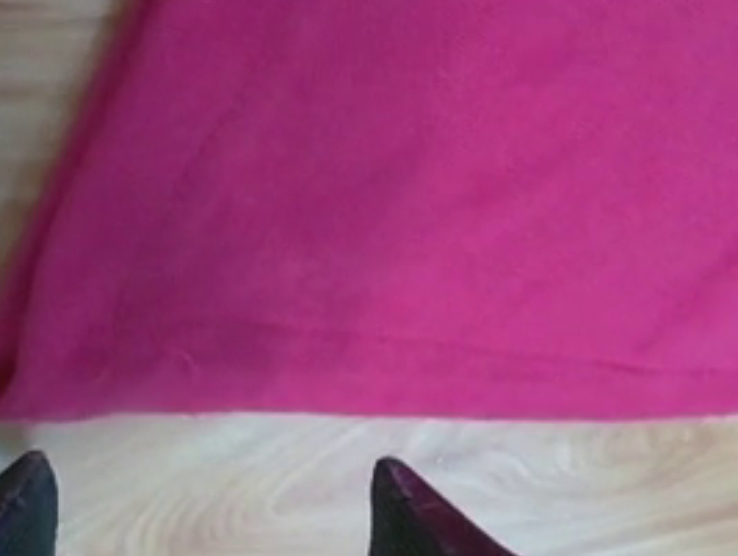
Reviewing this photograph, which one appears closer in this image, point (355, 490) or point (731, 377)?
point (355, 490)

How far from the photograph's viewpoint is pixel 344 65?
0.441 feet

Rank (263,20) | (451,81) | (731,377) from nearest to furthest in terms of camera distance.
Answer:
(263,20), (451,81), (731,377)

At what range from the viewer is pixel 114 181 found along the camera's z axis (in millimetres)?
125

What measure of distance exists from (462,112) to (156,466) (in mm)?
69

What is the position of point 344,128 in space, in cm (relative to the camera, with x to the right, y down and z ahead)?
(-0.4, -1.9, 14.1)

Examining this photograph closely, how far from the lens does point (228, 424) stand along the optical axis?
16.7 centimetres

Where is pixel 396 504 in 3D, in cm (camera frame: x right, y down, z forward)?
(0.3, 2.7, 13.0)

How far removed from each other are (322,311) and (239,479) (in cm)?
3.6

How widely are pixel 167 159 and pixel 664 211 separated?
0.10 metres

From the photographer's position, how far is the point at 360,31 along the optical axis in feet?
0.44

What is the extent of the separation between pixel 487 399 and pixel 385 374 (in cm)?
2.9

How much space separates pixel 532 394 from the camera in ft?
0.68

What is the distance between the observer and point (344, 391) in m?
0.17

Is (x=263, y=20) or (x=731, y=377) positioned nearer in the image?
(x=263, y=20)

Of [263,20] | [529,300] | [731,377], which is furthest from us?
[731,377]

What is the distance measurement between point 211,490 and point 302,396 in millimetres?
23

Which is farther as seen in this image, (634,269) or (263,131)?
(634,269)

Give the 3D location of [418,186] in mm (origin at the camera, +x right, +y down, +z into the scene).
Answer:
(6, -13, 155)

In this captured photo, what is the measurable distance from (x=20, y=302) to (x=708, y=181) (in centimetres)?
12.2

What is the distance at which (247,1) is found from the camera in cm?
12.1

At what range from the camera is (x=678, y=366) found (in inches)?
9.11

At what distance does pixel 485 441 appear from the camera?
0.697 feet
